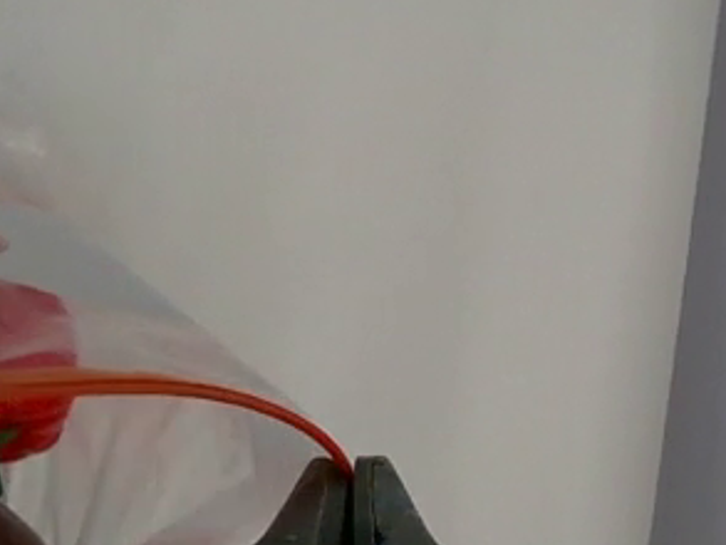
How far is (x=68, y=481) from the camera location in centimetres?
38.7

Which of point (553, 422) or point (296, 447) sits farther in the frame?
point (553, 422)

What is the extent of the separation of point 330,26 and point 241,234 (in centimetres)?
11.4

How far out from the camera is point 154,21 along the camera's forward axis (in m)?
0.42

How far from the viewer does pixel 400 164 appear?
49.6 cm

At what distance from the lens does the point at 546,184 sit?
1.826 feet

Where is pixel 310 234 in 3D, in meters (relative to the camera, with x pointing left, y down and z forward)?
(0.025, -0.018, 0.463)

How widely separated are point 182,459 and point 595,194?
29.8cm

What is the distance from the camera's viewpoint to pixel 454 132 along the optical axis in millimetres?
519

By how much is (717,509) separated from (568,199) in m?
0.22

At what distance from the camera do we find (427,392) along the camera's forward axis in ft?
1.63

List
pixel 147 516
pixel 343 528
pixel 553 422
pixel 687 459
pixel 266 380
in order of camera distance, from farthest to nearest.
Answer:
pixel 687 459, pixel 553 422, pixel 266 380, pixel 147 516, pixel 343 528

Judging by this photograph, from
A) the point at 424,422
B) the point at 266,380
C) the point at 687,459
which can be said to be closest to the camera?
the point at 266,380

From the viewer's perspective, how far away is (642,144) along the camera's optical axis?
1.996 ft

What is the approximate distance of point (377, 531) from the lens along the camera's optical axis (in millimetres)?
107

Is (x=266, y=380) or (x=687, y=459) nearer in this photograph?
(x=266, y=380)

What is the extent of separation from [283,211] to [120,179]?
79 millimetres

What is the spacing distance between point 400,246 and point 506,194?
8.1 cm

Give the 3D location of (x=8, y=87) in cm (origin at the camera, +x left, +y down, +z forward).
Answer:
(13.9, -7.2, 38.6)

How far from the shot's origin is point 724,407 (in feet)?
2.04

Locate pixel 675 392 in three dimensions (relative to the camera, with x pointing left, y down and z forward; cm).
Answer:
(-20.4, 7.9, 62.6)

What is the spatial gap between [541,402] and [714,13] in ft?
0.99
